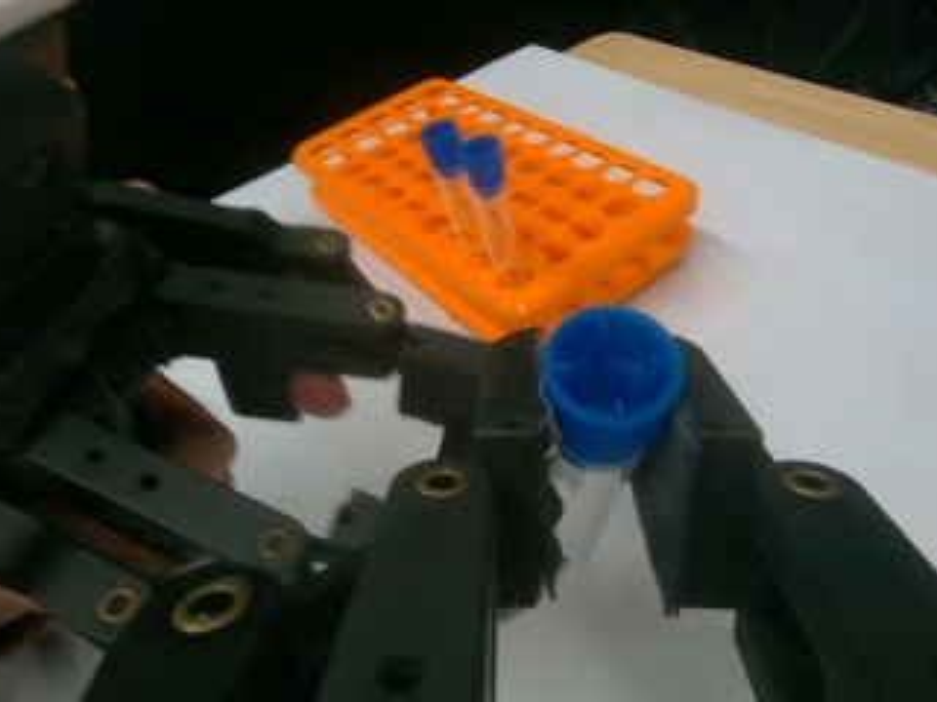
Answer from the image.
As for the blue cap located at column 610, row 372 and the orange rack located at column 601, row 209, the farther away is the orange rack.
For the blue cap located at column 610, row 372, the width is 1.8 centimeters.
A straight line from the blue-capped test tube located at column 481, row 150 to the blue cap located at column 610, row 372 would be 17.3 centimeters long.
